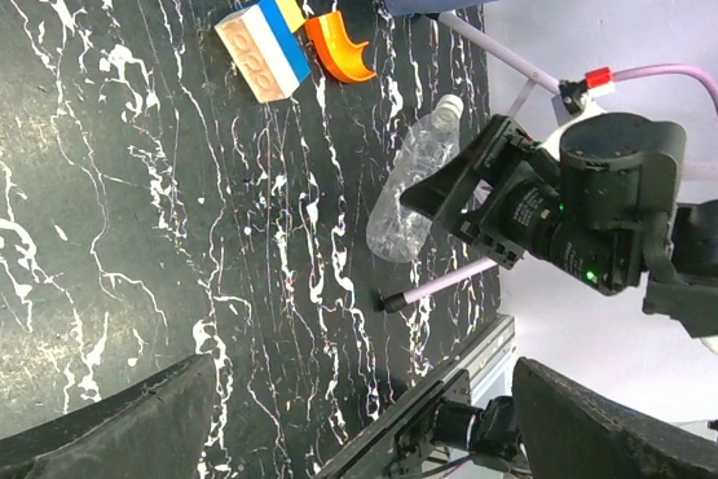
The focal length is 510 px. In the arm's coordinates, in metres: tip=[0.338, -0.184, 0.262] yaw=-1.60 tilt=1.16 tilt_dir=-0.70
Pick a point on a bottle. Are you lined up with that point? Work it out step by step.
Bottle: at (397, 231)
Spot straight below the gripper: (23, 317)
Offset right in the image ~ 0.314 m
Offset up in the image ~ 0.067 m
Image right, in the arm's axes = (cos(yaw), sin(yaw)) = (cos(-1.60), sin(-1.60)) = (-0.029, -1.000)
Image up, in the arm's axes = (-sin(yaw), cos(yaw)) = (1.000, -0.029)
Move = offset right * image right + offset up * image up = 0.314 * (-0.029, -1.000) + 0.067 * (1.000, -0.029) = (0.058, -0.316) m
Target = tip + move = (0.338, -0.184) + (0.058, -0.316) = (0.396, -0.500) m
Length of the move = sqrt(0.058**2 + (-0.316)**2) = 0.321 m
Lined up (within 0.02 m)? 0.321 >= 0.02, so no
